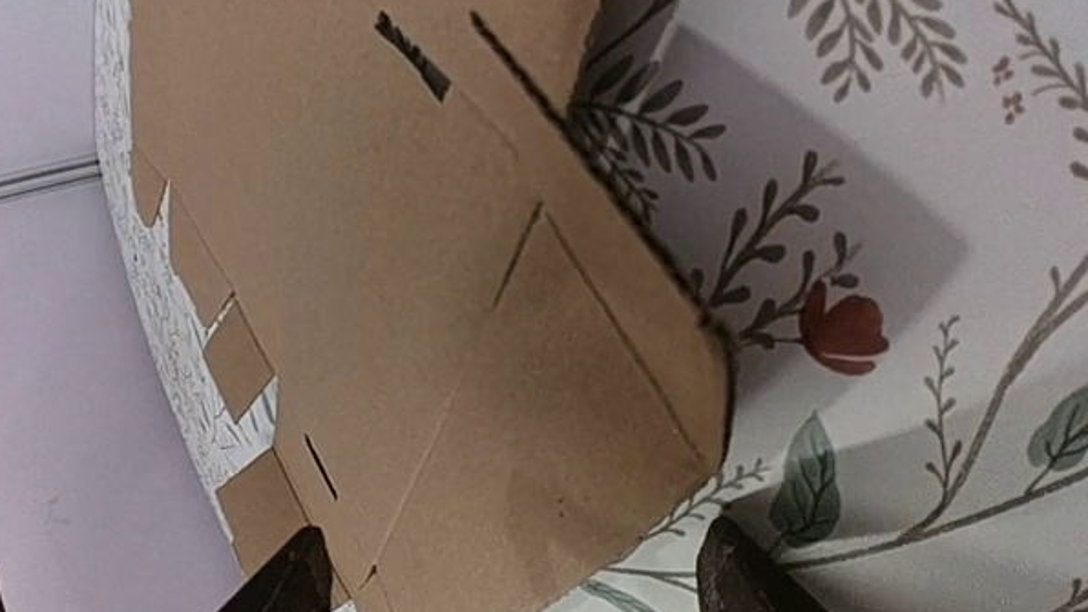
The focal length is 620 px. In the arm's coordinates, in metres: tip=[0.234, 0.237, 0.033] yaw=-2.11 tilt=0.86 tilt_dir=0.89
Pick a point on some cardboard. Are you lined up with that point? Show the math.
Cardboard: pixel (506, 390)
Going straight down, the gripper lands at: (615, 486)
Error right in the image ~ -0.026 m
Error up in the image ~ 0.012 m
Image right, in the arm's axes = (cos(yaw), sin(yaw)) = (cos(-2.11), sin(-2.11)) = (-0.513, -0.858)
Image up, in the arm's axes = (-sin(yaw), cos(yaw)) = (0.858, -0.513)
Move = error right * image right + error up * image up = -0.026 * (-0.513, -0.858) + 0.012 * (0.858, -0.513) = (0.024, 0.016) m
Target = tip + move = (0.234, 0.237) + (0.024, 0.016) = (0.258, 0.253) m
Distance to move = sqrt(0.024**2 + 0.016**2) = 0.029 m
Lined up (within 0.02 m)? 0.029 >= 0.02, so no
